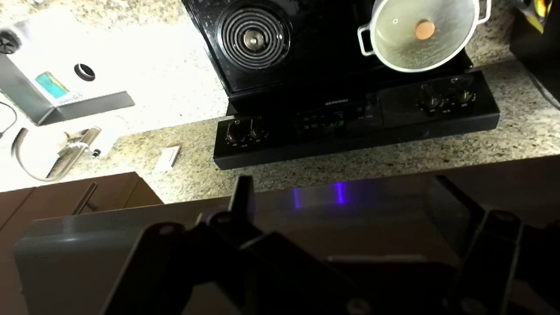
I want to know how far pixel x=419, y=96 is from the camera. Measure in cm. Round it. Answer in a sentence. Answer: The picture puts pixel x=419, y=96 at a depth of 86 cm.
Tell me how far into the scene the straight-sided steel sink located at x=96, y=105 sits, measured from the camera. Measure in cm. Round it. Answer in a sentence. Answer: Looking through the camera, the straight-sided steel sink located at x=96, y=105 is about 137 cm away.
Which is the more distant of pixel x=12, y=62 and pixel x=365, y=113? Answer in a sentence. Answer: Seen from the camera, of pixel x=12, y=62 and pixel x=365, y=113 the further one is pixel x=12, y=62.
How far back from the lens is pixel x=89, y=38? Measure in cm. Round it. Answer in a sentence. Answer: From the lens, pixel x=89, y=38 is about 108 cm away.
Is pixel x=145, y=195 nearer the camera than pixel x=434, y=61, or is it the reverse? Answer in a sentence. Answer: Pixel x=145, y=195 and pixel x=434, y=61 differ in depth, and the closer of them is pixel x=145, y=195.
Estimate the distance from the camera to pixel x=133, y=128. Measure in cm. Round it. Answer in a sentence. Answer: The camera sees pixel x=133, y=128 at a depth of 134 cm.
